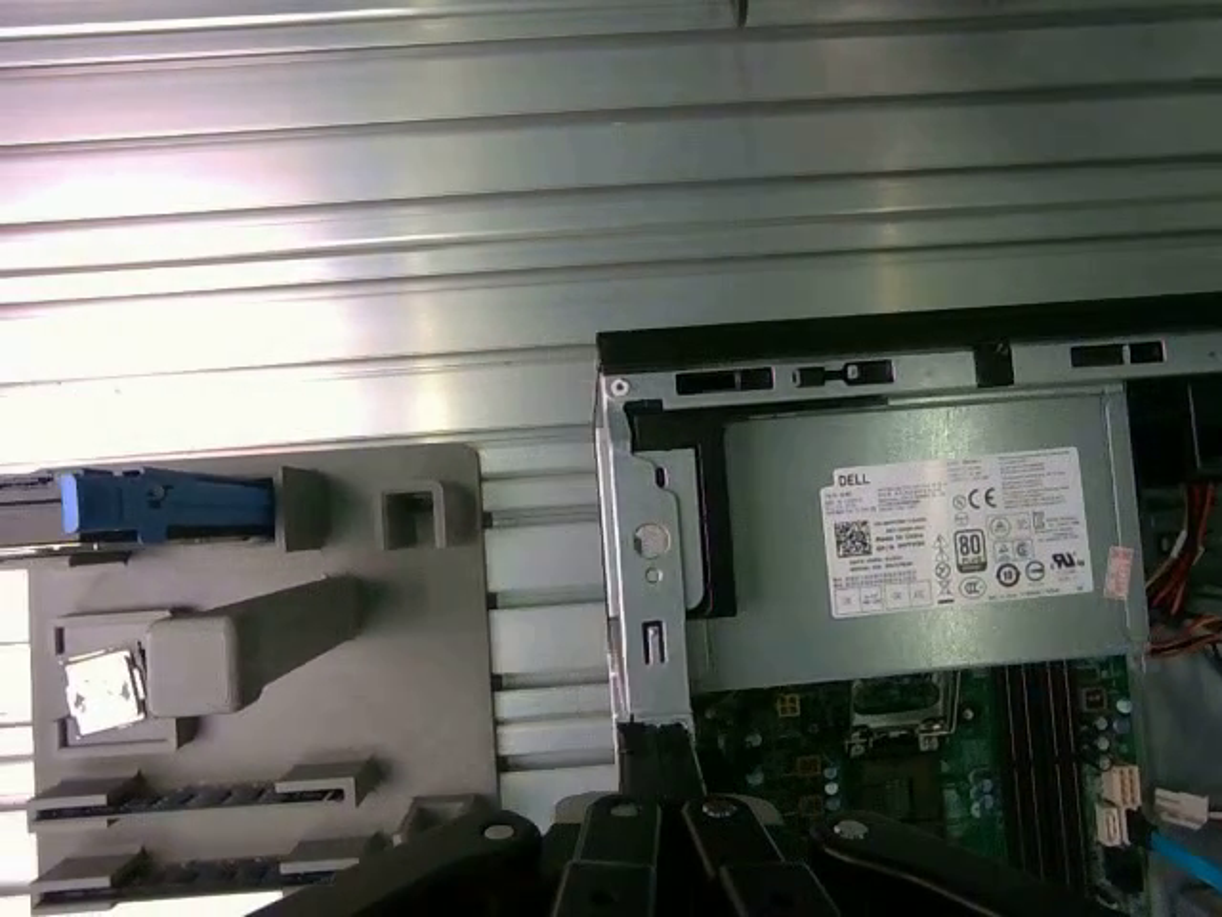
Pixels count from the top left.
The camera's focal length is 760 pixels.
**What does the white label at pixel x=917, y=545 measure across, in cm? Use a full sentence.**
To grasp the white label at pixel x=917, y=545, the gripper must open about 4.1cm.

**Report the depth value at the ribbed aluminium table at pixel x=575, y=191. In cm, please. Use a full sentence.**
Seen from the camera, the ribbed aluminium table at pixel x=575, y=191 lies at a depth of 37.9cm.

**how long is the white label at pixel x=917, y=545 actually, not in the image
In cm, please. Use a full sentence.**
The span of the white label at pixel x=917, y=545 along its longest direction is 7.7cm.

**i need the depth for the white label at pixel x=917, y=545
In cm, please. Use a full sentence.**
From where the picture was taken, the white label at pixel x=917, y=545 is about 21.7cm away.

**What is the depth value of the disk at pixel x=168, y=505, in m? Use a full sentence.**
Relative to the camera, the disk at pixel x=168, y=505 sits at a depth of 0.249m.

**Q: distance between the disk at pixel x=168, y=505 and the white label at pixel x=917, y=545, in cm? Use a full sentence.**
In the real scene, the disk at pixel x=168, y=505 and the white label at pixel x=917, y=545 are separated by 23.7cm, point to point.

